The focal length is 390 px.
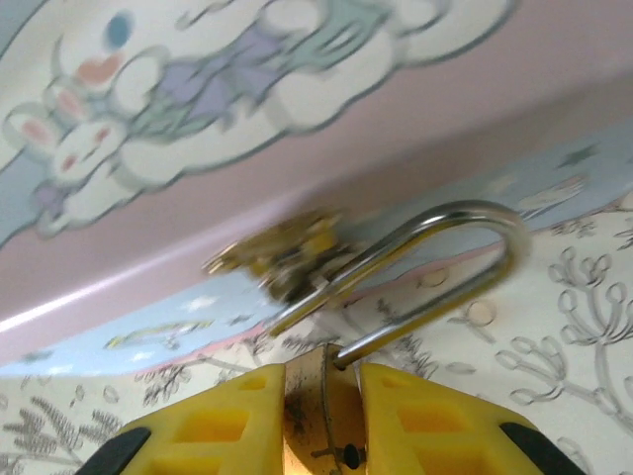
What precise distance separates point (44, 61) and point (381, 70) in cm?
6.3

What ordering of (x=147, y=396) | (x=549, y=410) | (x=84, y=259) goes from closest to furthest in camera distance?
(x=84, y=259) → (x=549, y=410) → (x=147, y=396)

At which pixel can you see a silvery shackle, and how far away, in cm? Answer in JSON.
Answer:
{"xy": [465, 257], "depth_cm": 10.7}

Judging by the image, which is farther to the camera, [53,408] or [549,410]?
[53,408]

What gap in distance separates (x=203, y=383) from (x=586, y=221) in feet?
0.399

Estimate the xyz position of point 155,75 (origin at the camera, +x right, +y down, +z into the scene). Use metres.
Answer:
(-0.026, -0.025, 0.060)

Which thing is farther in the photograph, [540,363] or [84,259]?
[540,363]

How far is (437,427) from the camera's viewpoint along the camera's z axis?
72 mm

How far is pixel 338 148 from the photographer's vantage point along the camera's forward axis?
0.165ft

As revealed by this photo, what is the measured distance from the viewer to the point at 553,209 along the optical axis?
0.298 ft

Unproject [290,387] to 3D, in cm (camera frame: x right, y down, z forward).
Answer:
(-0.6, 3.2, 8.3)

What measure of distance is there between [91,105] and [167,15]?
0.064 feet

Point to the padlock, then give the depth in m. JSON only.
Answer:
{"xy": [322, 401], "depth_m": 0.077}

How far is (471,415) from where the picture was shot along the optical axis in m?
0.066

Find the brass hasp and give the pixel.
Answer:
(287, 257)

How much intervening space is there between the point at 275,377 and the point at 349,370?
0.059ft

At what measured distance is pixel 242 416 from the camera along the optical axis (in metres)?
0.071

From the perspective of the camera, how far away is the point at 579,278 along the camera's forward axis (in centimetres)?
10.1

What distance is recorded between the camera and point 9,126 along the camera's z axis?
6.7 centimetres

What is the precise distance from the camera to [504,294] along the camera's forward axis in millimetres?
105
